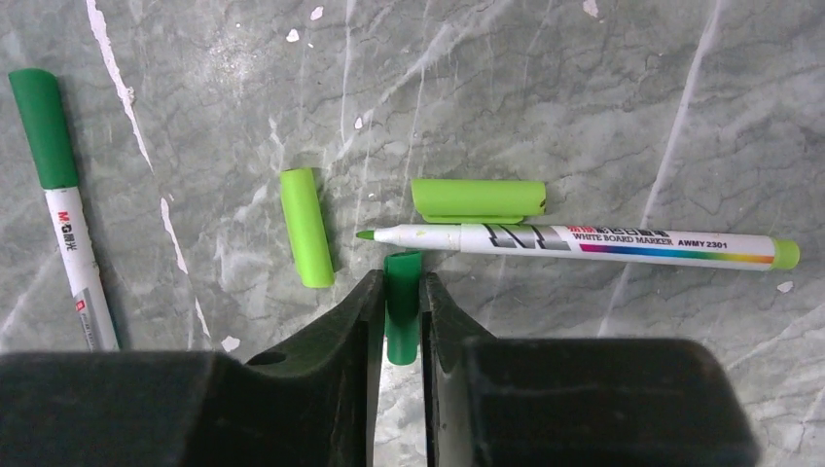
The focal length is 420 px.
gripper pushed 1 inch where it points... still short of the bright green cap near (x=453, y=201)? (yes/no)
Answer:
No.
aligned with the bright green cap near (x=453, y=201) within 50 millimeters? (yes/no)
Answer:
Yes.
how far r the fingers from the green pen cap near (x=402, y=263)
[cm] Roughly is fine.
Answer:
Around 1 centimeter.
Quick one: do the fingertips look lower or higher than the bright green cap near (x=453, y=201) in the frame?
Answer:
In the frame, the fingertips appear lower than the bright green cap near (x=453, y=201).
